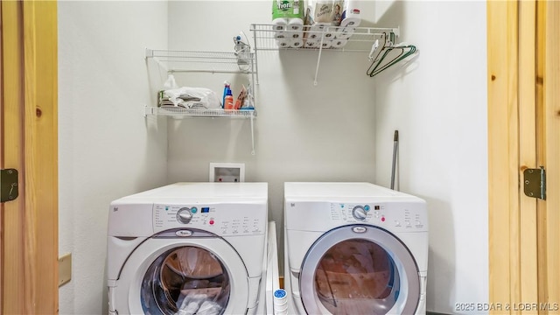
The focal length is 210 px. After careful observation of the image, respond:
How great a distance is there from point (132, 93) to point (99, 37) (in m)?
0.33

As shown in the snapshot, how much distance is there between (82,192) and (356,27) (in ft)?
5.69

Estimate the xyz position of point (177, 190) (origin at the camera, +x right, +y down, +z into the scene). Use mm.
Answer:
(-606, 193, 1233)

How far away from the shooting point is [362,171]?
1768mm

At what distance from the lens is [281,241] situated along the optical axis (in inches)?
67.8

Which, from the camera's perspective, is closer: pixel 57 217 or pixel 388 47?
pixel 57 217

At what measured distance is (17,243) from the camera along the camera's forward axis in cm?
62

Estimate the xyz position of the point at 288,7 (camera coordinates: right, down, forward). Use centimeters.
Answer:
(5, -92, 128)

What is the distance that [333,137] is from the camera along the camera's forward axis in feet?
5.79

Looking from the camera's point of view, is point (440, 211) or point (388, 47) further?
point (388, 47)

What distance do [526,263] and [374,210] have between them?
46 cm

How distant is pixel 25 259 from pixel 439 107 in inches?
68.8

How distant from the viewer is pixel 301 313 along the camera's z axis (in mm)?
919

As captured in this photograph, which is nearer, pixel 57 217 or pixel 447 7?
pixel 57 217

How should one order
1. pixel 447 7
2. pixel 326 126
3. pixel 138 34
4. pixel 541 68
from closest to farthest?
pixel 541 68, pixel 447 7, pixel 138 34, pixel 326 126

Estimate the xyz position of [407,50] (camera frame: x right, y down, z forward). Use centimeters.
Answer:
(79, -67, 131)

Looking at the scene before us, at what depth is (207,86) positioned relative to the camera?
5.61 ft

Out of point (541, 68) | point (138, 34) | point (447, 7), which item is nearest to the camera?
point (541, 68)

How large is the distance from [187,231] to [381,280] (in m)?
0.96

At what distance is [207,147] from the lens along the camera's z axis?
1.73 m

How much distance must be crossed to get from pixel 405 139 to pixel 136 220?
1.54 metres

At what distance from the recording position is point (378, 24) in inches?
66.3

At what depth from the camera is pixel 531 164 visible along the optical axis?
65 cm
